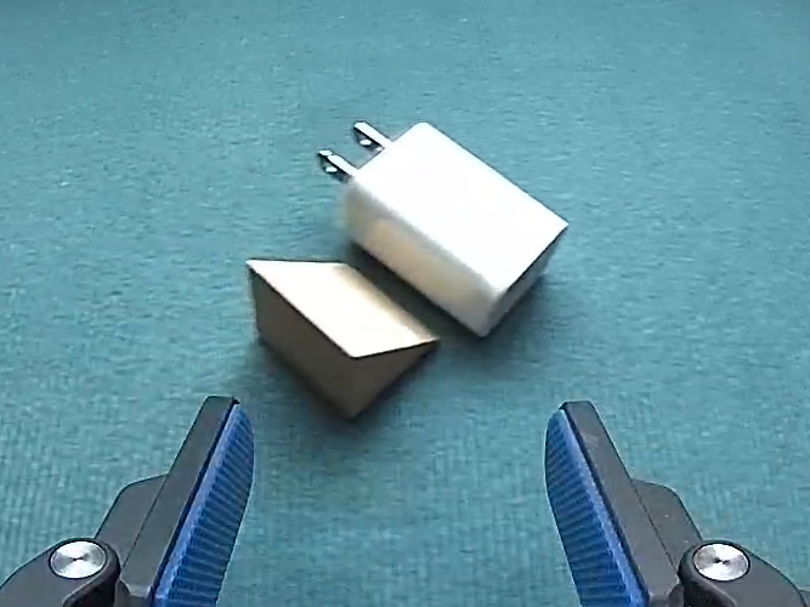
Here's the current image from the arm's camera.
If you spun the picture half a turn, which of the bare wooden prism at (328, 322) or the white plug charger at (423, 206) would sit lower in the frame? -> the white plug charger
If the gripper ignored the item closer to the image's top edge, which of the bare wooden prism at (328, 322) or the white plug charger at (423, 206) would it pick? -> the bare wooden prism
